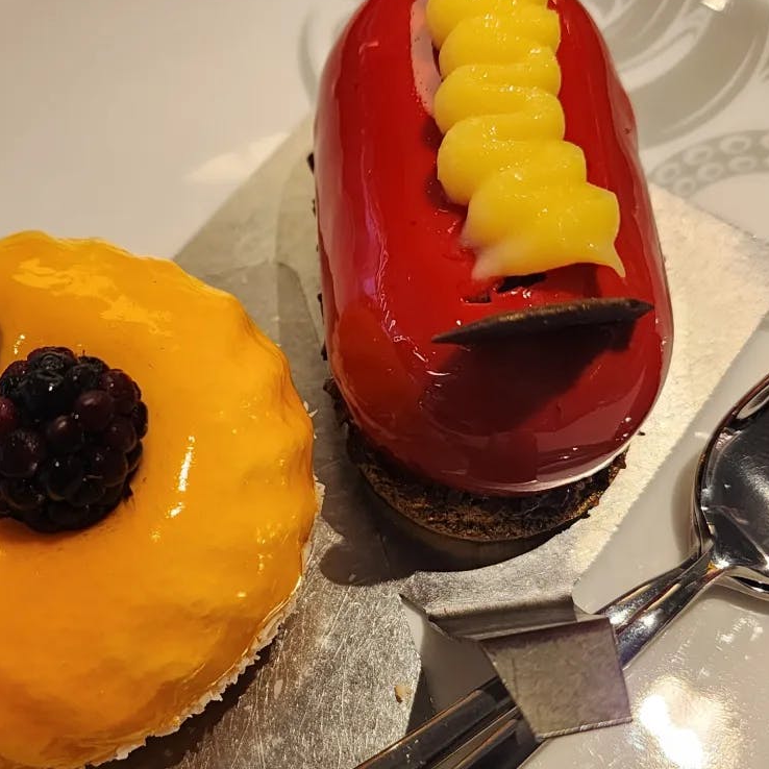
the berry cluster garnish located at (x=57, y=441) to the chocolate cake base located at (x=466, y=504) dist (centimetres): 7.5
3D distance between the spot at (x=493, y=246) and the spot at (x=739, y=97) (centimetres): 9.9
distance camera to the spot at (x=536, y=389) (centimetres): 19.2
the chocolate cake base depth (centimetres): 21.9
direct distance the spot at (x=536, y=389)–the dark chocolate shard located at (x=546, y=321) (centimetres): 1.8
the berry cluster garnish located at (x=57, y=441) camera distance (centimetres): 17.3
